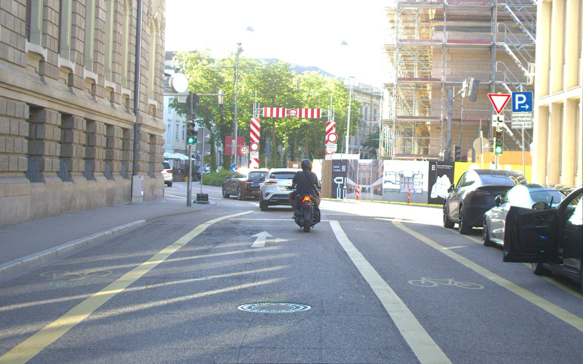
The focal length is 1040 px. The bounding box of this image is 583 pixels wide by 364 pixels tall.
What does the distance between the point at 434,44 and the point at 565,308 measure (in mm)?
44017

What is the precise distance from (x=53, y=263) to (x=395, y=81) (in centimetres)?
4615

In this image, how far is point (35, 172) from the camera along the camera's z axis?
78.0 ft

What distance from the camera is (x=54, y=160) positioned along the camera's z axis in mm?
25402

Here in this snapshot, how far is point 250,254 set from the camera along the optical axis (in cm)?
1825

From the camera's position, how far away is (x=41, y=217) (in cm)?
2403

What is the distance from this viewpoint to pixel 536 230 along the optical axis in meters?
14.5

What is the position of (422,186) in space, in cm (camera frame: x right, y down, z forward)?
(617, 37, 4810)

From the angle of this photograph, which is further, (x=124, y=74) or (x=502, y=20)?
(x=502, y=20)

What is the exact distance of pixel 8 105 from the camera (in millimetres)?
21426

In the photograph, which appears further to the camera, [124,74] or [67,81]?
[124,74]

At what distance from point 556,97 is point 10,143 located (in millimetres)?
20584

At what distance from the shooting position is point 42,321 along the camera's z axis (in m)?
10.3

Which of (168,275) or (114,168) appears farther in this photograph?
(114,168)

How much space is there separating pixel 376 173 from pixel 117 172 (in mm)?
18164

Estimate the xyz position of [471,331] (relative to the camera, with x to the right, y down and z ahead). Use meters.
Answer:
(1.75, 1.46, 9.99)

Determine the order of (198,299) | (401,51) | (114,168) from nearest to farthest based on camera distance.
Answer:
(198,299) → (114,168) → (401,51)

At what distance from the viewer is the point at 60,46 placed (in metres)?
26.0

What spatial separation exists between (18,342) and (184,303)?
2.81 meters

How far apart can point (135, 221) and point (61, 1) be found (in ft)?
19.2

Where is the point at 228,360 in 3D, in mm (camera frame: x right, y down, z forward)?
(-484, 1441, 8257)

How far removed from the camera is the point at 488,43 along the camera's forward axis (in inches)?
2145

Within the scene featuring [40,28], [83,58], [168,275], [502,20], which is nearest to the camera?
[168,275]
